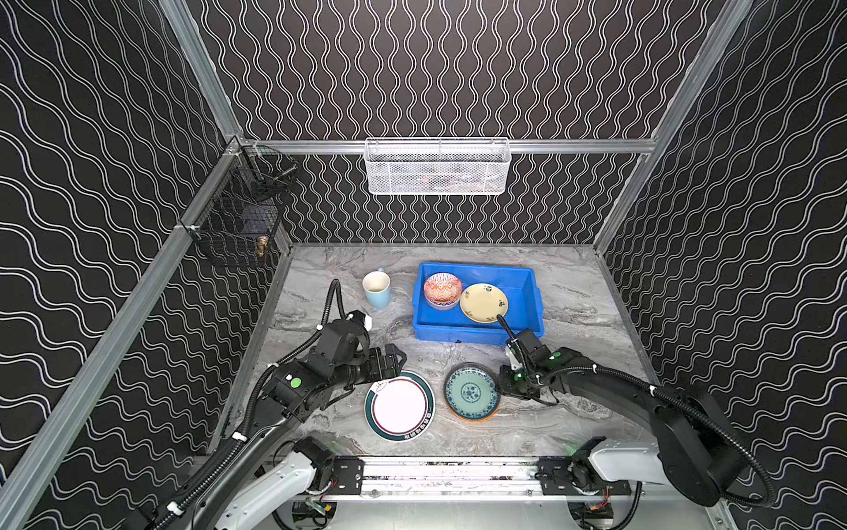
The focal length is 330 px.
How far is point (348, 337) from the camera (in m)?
0.551
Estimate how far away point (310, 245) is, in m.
1.251
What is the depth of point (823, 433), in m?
0.538
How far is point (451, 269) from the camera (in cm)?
104.1
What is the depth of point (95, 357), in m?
0.524
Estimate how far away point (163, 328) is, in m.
0.685
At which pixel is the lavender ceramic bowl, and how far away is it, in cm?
(437, 306), 97.8 cm
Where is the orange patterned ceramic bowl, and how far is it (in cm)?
(440, 288), 104.6 cm
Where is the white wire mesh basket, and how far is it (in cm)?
(446, 159), 60.4 cm
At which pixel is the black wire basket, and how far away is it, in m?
(237, 228), 0.956 m
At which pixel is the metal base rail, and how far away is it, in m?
(371, 478), 0.768 m
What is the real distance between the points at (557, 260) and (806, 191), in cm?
65.1
